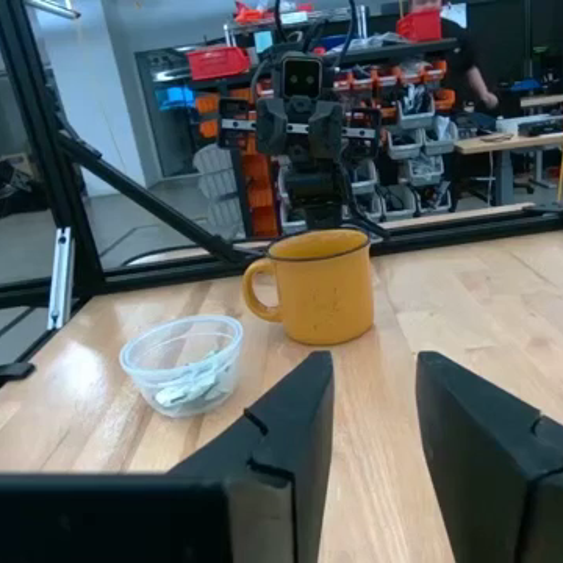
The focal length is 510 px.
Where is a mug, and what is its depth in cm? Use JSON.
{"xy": [315, 263], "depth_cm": 47.0}
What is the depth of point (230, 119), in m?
0.562
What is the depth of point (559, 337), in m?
0.463
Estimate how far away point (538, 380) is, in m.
0.405
